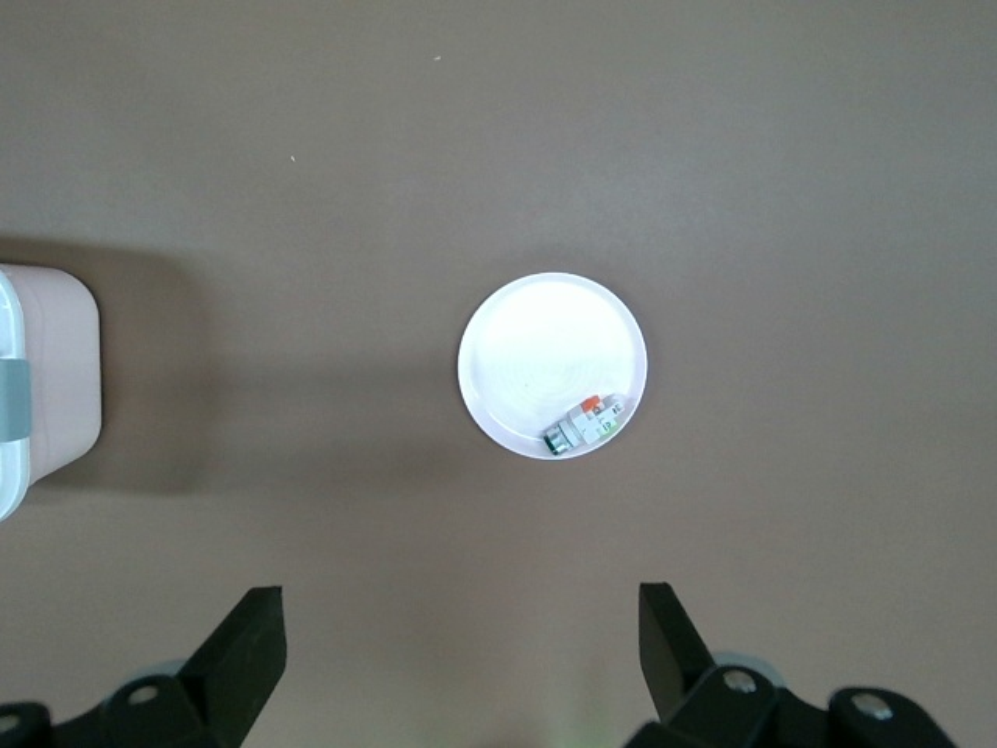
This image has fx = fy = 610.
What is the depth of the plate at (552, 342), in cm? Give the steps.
True size ≈ 18.5 cm
Edge pixels: (458, 366), (647, 366)
Size in the image = 647 - 458 = 189 px
Depth = focal length × true size / size in the image = 610 × 18.5 / 189 = 59.7 cm
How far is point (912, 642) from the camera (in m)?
0.648
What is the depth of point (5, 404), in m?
0.461
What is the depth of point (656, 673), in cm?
13.4
